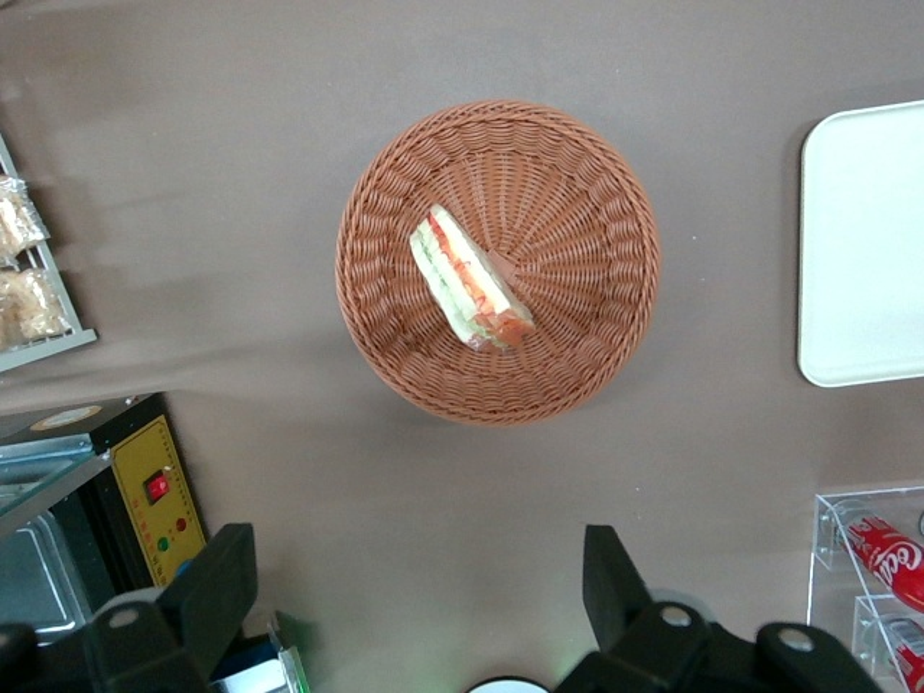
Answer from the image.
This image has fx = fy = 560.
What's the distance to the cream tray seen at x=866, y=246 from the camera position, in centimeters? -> roughly 54.2 cm
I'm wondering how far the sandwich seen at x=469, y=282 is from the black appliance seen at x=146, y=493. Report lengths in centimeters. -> roughly 38.1 cm
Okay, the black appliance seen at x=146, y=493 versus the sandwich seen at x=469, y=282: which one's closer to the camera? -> the sandwich
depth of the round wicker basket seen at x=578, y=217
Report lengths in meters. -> roughly 0.530 m
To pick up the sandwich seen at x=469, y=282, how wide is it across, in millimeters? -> roughly 55 mm
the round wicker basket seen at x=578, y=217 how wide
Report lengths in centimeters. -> roughly 29.0 cm
